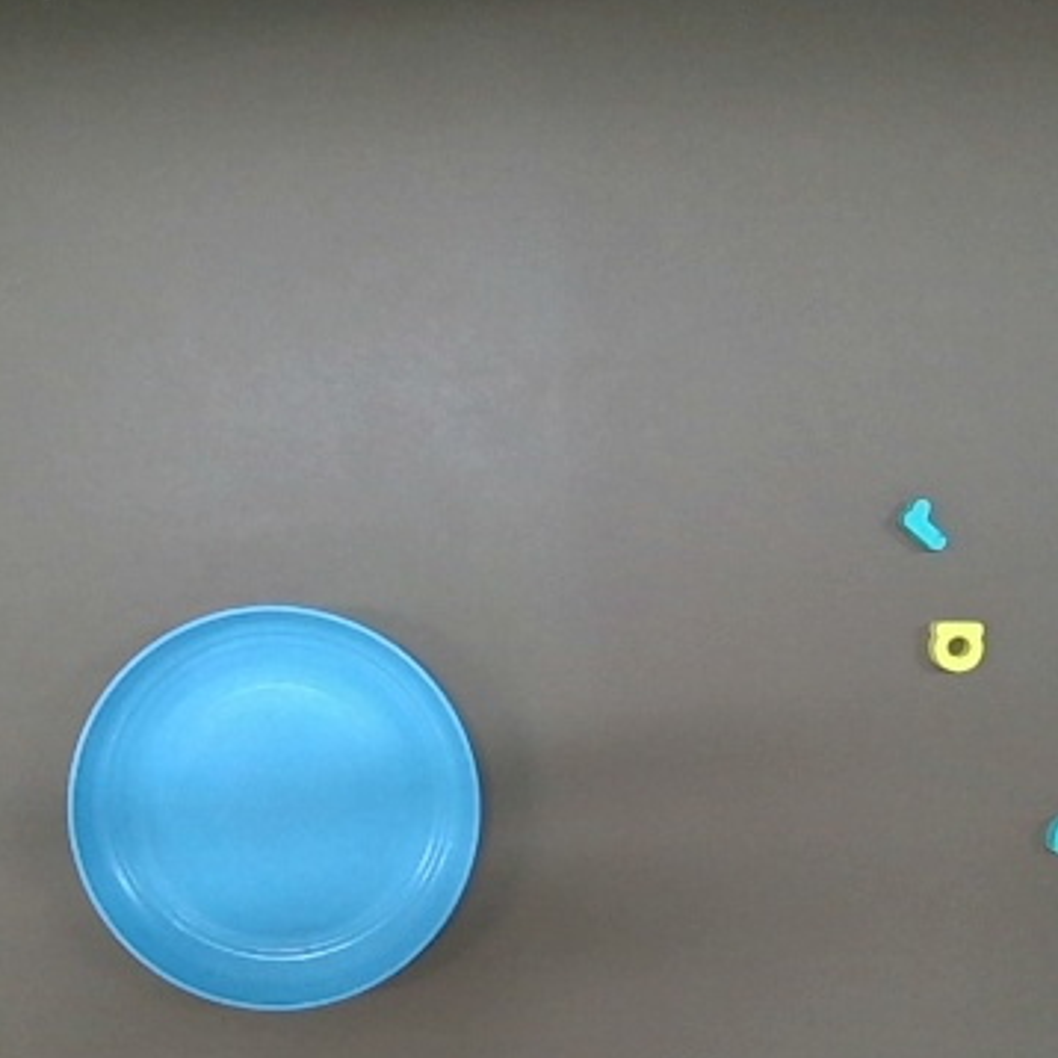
<question>Estimate the blue plate's real width, not how big it looks in the image. Answer in centimetres.</question>
<answer>~19.8 centimeters</answer>
<question>Quick one: depth of the blue plate in centimetres?</question>
<answer>~57.0 centimeters</answer>
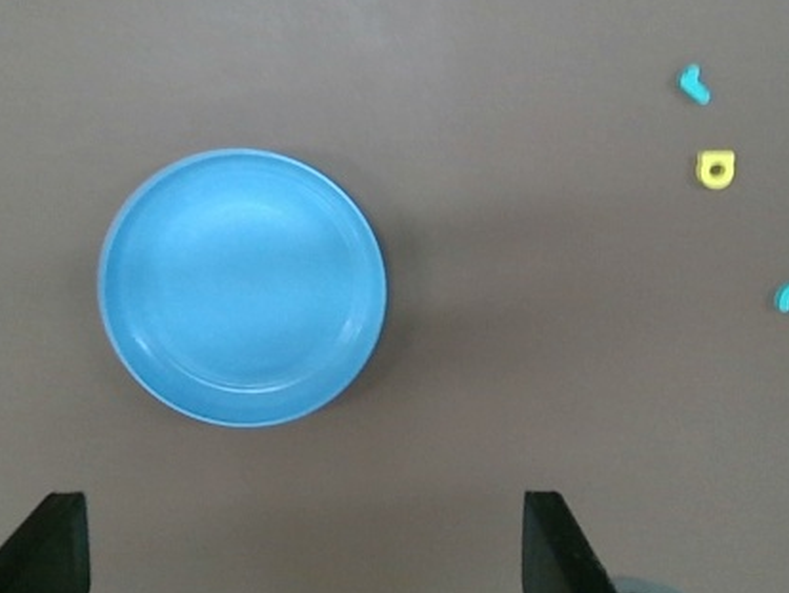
<question>Quick one: depth of the blue plate in centimetres?</question>
<answer>~53.0 centimeters</answer>
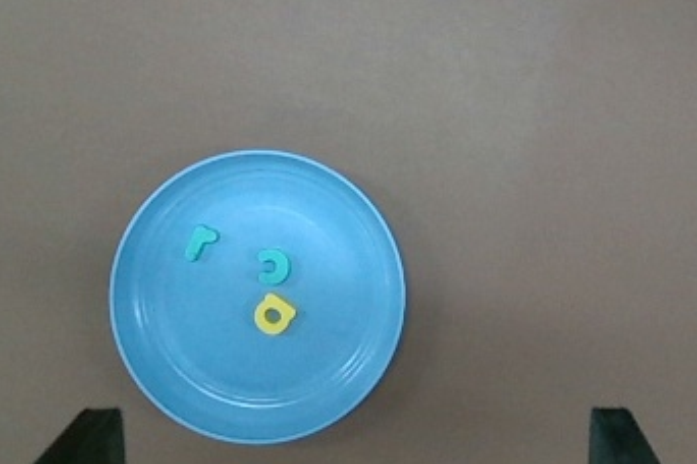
<question>Quick one: depth of the blue plate in centimetres?</question>
<answer>~55.3 centimeters</answer>
